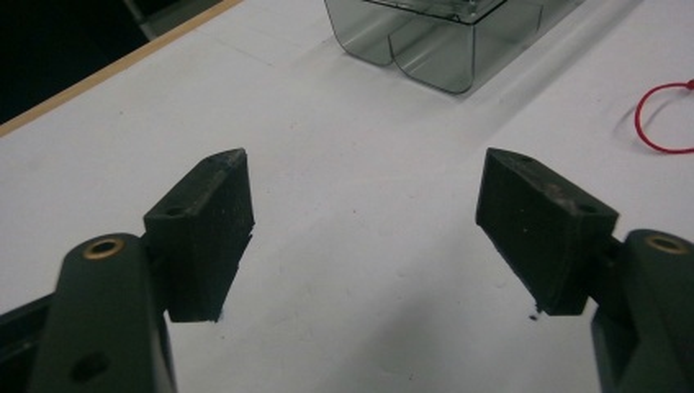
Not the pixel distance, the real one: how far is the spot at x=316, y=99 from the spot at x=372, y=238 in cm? 12.1 centimeters.
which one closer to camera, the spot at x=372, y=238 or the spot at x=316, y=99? The spot at x=372, y=238.
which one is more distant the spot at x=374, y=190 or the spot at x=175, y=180 The spot at x=175, y=180.
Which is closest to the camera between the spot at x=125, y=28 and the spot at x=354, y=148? The spot at x=354, y=148.
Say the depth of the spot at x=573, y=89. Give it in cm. 18.7 centimeters.
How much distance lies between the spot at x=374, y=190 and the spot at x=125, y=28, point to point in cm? 161.0 centimeters.
